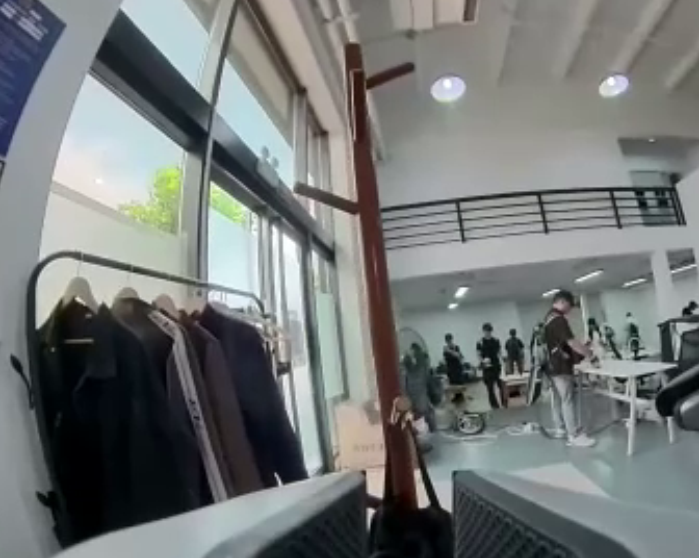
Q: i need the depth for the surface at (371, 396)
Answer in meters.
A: Roughly 3.809 meters.
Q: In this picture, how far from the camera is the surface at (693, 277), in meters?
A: About 3.849 meters from the camera.
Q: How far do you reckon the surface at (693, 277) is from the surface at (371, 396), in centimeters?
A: It comes to 641.0 centimeters.
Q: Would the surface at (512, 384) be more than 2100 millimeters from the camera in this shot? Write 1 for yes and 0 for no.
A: 1
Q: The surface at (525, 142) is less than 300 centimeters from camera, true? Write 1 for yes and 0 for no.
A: 0
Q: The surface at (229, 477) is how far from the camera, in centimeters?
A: 69.6 centimeters, roughly.
